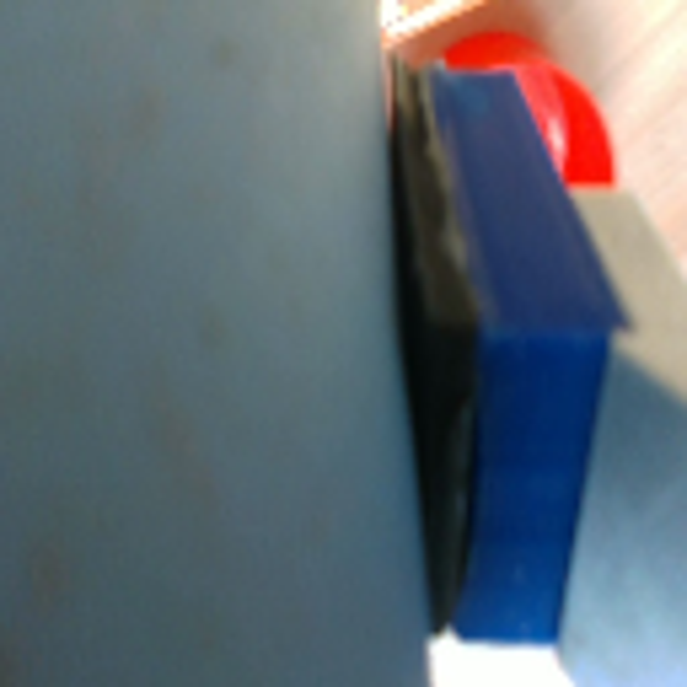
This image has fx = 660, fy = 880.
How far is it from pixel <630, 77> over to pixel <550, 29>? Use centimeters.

4.7

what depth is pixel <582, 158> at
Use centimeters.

32.4

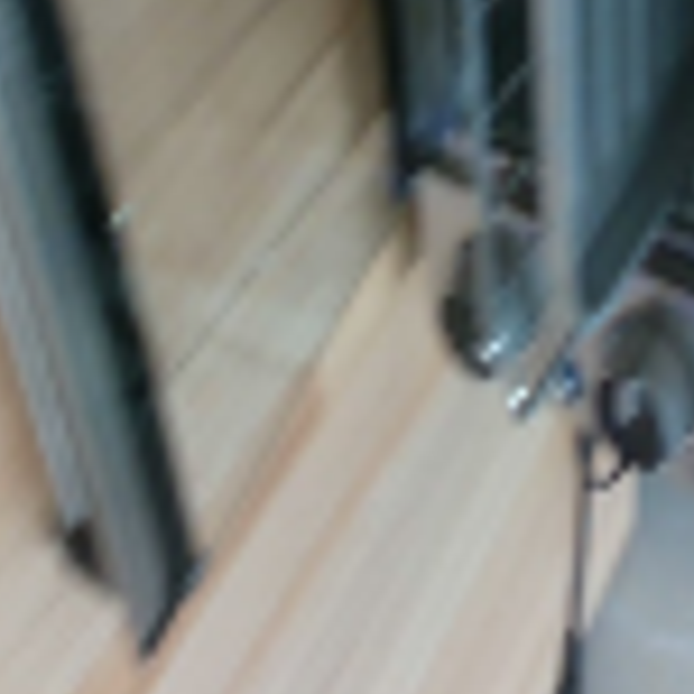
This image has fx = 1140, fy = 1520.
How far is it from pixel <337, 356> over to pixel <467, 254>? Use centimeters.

6.3

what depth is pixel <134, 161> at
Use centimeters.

33.8

